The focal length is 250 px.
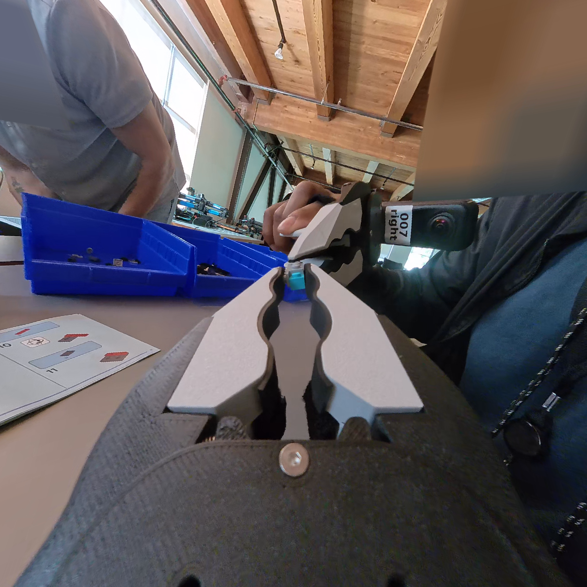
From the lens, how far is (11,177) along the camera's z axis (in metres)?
0.698

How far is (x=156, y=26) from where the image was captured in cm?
285.4

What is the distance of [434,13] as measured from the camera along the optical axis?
2.195 m

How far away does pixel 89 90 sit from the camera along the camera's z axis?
0.543m

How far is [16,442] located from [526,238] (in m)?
0.457

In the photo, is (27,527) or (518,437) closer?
(27,527)

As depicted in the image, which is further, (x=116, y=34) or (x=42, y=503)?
(x=116, y=34)

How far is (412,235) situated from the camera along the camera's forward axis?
0.805 ft

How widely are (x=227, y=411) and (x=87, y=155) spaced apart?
35.56 inches

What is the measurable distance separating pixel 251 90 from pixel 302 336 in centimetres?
581.2

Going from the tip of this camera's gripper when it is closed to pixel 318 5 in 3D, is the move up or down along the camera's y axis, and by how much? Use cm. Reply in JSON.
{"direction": "up", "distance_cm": 286.2}

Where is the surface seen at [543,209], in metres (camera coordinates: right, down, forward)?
(0.260, -0.087, 0.257)

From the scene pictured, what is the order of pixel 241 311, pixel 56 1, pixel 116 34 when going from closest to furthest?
pixel 241 311
pixel 56 1
pixel 116 34

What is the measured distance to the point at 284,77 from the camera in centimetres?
421.4

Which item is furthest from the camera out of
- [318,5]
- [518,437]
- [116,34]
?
[318,5]

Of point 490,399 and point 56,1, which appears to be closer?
point 490,399

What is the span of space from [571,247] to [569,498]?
8.04 inches

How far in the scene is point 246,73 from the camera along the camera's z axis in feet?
13.138

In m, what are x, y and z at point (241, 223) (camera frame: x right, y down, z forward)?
(-1.010, -1.355, 4.798)

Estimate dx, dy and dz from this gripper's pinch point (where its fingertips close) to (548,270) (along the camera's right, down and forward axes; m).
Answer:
(0.246, -0.006, 0.086)

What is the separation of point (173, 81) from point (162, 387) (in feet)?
15.364

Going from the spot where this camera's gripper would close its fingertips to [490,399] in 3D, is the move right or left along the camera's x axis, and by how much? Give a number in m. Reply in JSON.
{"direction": "right", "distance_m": 0.201}

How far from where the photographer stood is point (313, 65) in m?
3.327

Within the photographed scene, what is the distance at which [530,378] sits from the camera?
223 mm

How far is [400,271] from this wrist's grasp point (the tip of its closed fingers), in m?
0.294

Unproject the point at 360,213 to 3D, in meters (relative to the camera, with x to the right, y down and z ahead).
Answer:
(0.060, -0.071, 0.218)

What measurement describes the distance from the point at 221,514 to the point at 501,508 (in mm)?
52
